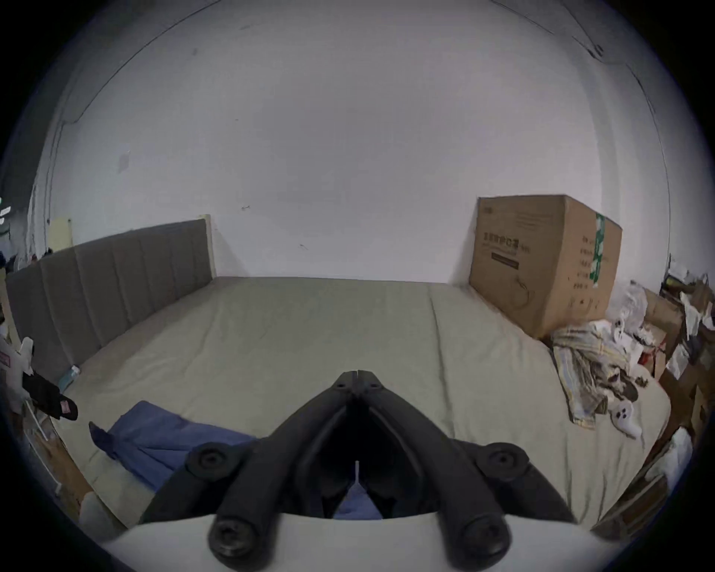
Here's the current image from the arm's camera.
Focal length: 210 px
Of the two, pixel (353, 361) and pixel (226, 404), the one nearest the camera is pixel (226, 404).
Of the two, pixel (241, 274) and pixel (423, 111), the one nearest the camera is pixel (423, 111).
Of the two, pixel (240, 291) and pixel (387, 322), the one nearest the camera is pixel (387, 322).
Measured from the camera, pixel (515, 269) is 70.2 centimeters away.
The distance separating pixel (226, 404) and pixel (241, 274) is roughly 95.3 centimeters.
